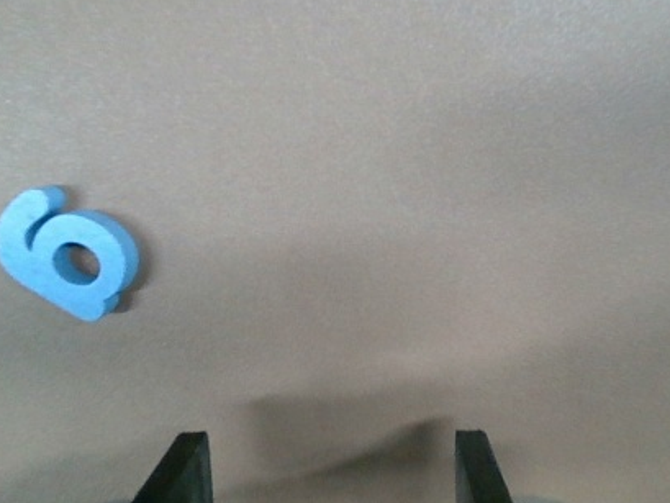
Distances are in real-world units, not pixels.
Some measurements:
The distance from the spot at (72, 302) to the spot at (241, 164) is 5.4 centimetres.
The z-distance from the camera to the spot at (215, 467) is 17.7 centimetres.
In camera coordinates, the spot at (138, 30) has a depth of 15.5 centimetres.
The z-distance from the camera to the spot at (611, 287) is 16.2 centimetres.
